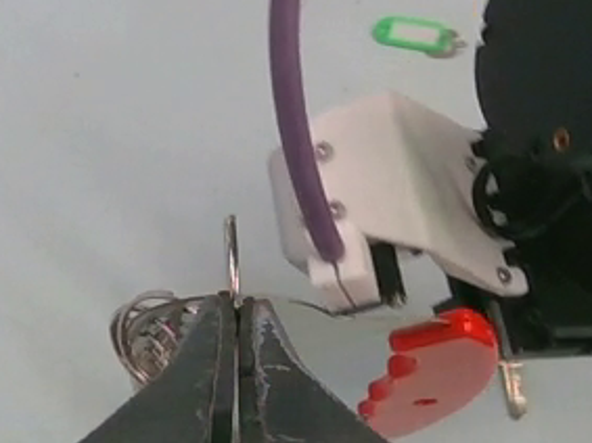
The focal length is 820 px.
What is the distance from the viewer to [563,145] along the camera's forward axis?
0.597ft

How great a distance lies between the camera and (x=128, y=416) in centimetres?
9.1

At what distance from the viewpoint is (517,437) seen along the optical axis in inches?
15.88

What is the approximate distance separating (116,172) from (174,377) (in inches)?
15.44

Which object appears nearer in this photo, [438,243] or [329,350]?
[438,243]

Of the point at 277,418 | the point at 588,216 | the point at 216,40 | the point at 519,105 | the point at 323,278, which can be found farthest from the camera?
the point at 216,40

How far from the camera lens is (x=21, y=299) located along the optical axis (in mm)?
439

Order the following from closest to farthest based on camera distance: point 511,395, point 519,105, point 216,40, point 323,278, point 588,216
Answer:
1. point 519,105
2. point 323,278
3. point 588,216
4. point 511,395
5. point 216,40

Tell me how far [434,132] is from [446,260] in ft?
0.143

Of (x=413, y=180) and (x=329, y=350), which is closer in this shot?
(x=413, y=180)

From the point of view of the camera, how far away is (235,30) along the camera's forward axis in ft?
1.775

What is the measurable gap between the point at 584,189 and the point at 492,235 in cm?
3.0

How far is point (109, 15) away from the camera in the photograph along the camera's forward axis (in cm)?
54.9

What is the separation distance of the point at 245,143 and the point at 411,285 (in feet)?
0.435

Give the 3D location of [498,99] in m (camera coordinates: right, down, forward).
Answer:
(0.047, -0.029, 0.195)

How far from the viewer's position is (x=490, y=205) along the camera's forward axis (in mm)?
266

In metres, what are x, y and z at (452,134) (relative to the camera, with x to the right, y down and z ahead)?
(0.050, -0.028, 0.269)

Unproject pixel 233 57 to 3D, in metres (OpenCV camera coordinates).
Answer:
(-0.041, -0.106, 0.529)

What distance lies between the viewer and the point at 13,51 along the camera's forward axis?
0.533 m

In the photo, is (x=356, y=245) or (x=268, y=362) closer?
(x=268, y=362)

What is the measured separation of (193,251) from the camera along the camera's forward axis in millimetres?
455

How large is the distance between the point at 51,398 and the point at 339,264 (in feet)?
0.798

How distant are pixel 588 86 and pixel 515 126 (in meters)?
0.021
